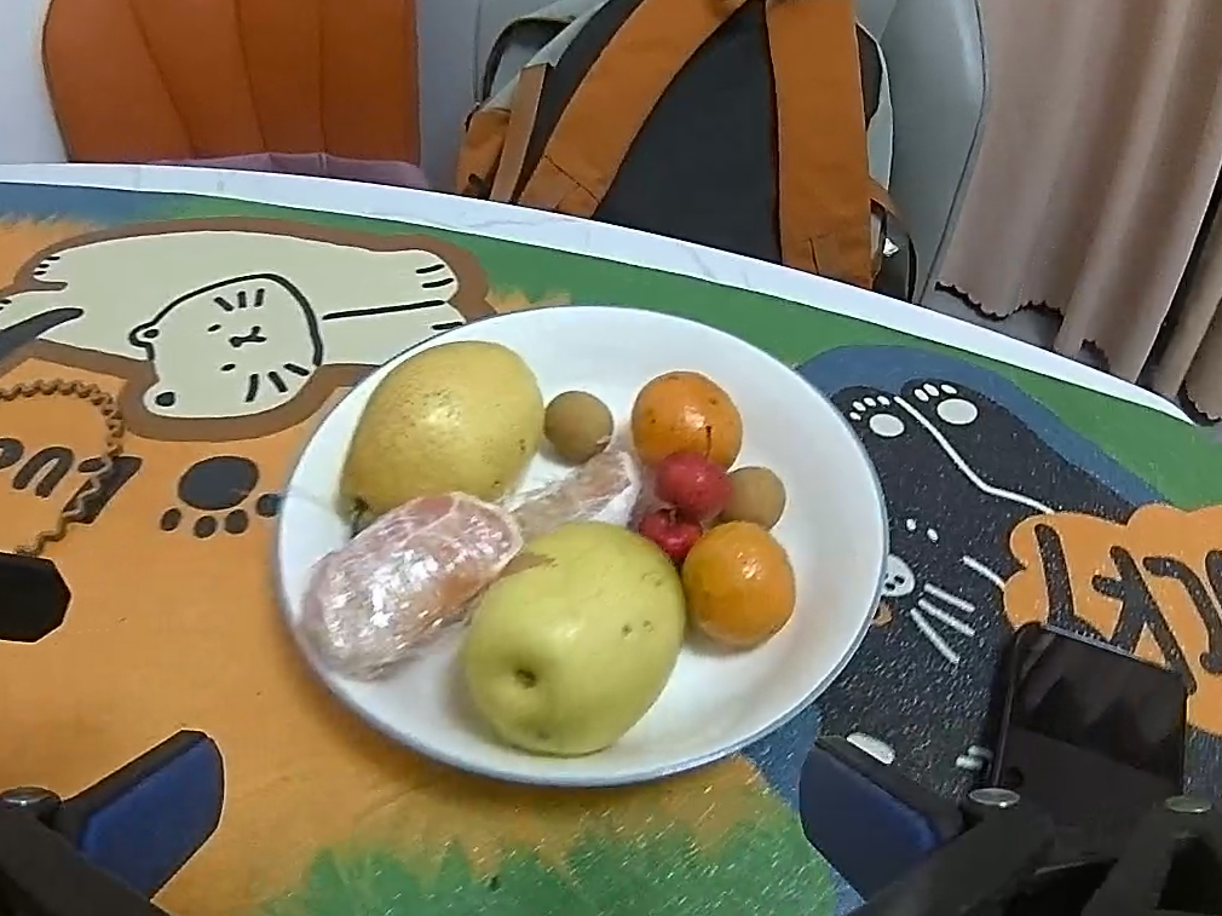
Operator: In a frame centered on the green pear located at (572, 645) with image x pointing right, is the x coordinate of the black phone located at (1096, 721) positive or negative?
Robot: positive
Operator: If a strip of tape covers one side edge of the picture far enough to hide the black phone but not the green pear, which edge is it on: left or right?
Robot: right
